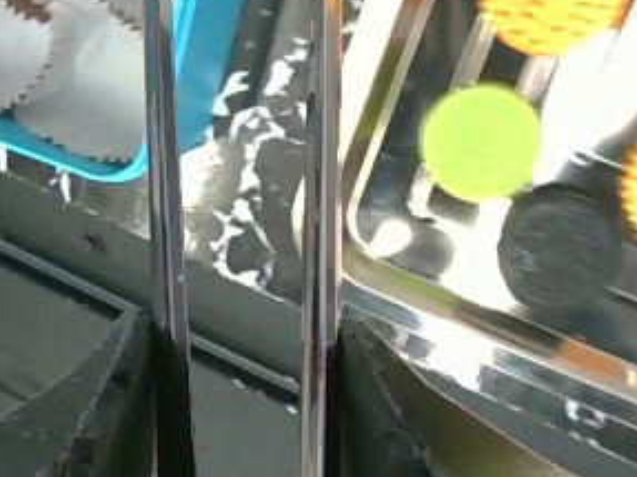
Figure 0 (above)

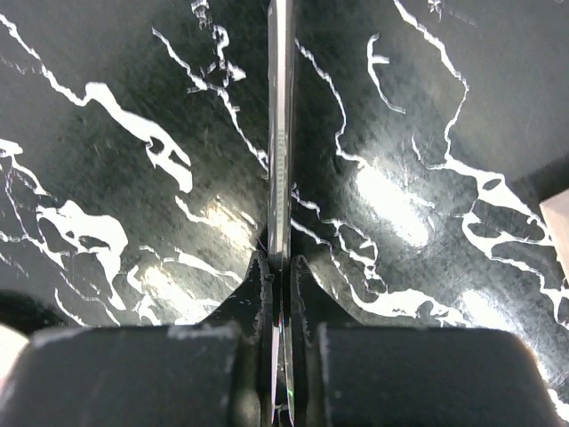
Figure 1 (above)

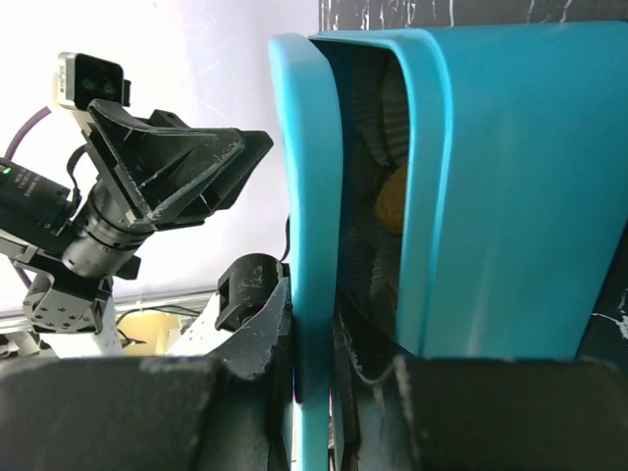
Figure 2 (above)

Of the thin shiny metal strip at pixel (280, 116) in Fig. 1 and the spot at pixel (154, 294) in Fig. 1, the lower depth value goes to the thin shiny metal strip at pixel (280, 116) in Fig. 1.
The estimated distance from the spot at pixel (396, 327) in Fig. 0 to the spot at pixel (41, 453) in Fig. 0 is 11 inches.
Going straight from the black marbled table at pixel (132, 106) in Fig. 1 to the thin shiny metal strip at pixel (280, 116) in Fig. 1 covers 2 inches.
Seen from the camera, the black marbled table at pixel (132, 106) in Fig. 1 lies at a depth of 5 inches.
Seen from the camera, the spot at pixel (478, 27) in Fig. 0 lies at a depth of 13 inches.
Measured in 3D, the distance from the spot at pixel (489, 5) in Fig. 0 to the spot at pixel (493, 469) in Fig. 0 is 10 inches.
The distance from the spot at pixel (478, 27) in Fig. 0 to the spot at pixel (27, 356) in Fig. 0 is 10 inches.
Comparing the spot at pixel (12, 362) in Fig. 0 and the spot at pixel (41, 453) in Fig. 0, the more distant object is the spot at pixel (12, 362) in Fig. 0.
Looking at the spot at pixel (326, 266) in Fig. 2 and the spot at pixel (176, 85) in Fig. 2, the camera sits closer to the spot at pixel (326, 266) in Fig. 2.
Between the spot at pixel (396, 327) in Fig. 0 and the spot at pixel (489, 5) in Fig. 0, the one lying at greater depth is the spot at pixel (396, 327) in Fig. 0.
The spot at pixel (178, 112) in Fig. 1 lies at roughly 5 inches from the camera.
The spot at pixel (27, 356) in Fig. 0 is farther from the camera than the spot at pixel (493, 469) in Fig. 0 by 13 inches.
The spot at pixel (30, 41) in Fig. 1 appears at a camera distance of 5 inches.
